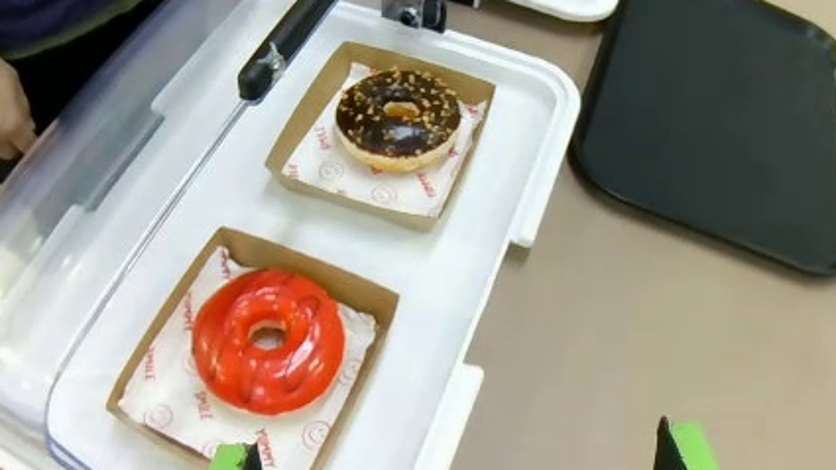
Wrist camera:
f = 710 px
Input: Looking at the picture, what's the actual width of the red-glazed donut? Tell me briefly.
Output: 8.9 centimetres, roughly.
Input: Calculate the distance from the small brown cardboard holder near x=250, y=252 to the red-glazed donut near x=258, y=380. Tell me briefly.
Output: Estimated: 9.5 centimetres.
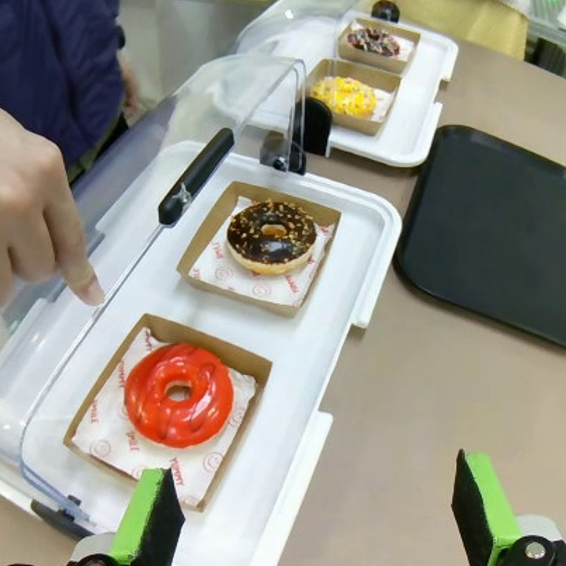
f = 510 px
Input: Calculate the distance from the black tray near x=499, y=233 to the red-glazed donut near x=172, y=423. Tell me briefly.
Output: Estimated: 45.4 centimetres.
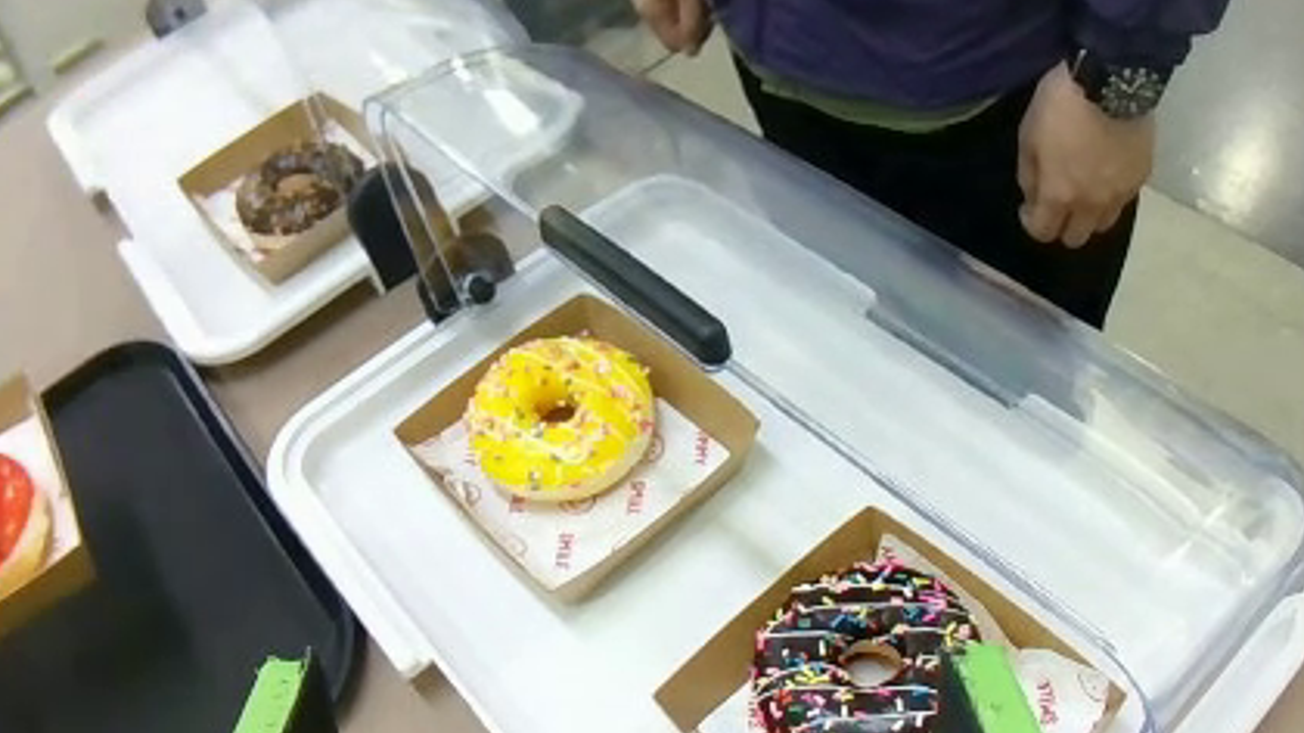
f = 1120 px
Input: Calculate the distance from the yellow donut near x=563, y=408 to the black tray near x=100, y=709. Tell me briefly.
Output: Estimated: 29.6 centimetres.
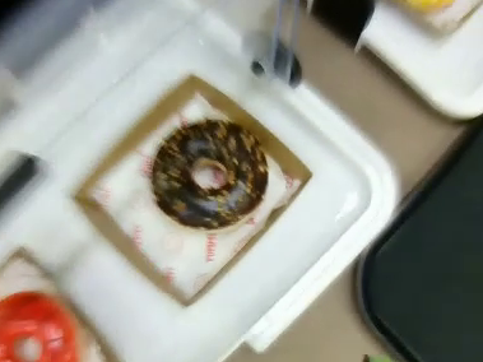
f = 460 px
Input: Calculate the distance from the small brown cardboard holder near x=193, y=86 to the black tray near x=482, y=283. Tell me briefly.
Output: Estimated: 30.2 centimetres.
